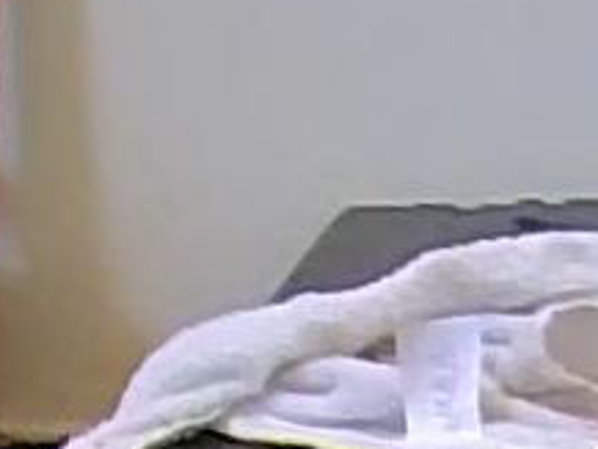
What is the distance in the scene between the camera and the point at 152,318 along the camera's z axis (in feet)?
4.478

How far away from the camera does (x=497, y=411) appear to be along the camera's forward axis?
59.8 centimetres

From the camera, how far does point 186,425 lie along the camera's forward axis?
619 millimetres

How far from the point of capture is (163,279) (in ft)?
4.290

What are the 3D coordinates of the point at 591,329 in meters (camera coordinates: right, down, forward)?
(0.101, 0.037, 0.605)

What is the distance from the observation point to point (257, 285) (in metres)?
1.256

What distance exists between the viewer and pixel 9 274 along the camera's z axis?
1.351m

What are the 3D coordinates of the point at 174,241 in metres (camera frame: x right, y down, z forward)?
(-0.092, 0.012, 1.254)

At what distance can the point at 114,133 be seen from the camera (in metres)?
1.203

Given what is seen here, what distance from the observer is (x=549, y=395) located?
2.017ft

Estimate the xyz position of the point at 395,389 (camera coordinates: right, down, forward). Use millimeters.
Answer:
(35, 61, 624)

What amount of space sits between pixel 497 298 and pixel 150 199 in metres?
0.604

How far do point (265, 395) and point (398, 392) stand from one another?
0.049 meters

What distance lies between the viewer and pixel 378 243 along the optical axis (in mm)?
1140
